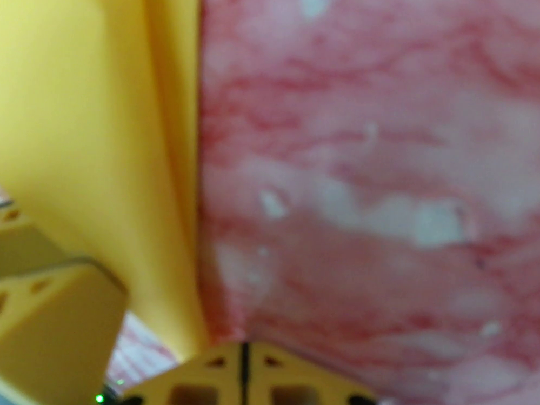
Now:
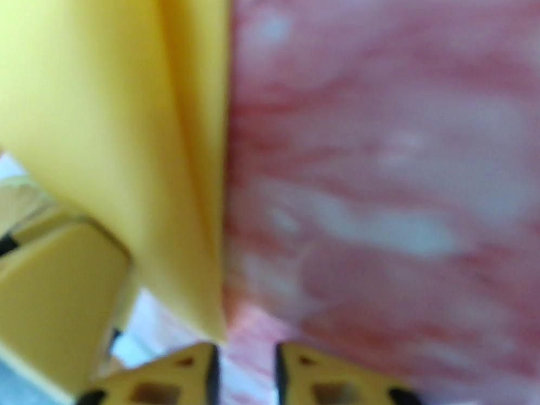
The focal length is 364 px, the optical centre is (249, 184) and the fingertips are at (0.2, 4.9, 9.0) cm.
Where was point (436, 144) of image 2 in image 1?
[455, 135]
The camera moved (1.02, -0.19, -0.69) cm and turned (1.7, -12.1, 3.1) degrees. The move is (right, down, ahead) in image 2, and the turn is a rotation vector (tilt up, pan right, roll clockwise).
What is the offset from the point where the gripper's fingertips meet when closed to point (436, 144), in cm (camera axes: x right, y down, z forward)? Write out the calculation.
In image 1: (455, 135)
Lens distortion: too large to triangulate
Depth by eye ≈ 3.9 cm
Right of the camera ≈ 2.2 cm
Down from the camera ≈ -0.5 cm
Offset = (right, down, depth) - fingertips = (2.2, -0.5, 3.9) - (0.2, 4.9, 9.0) = (2.0, -5.4, -5.1) cm
Between the fingers? no
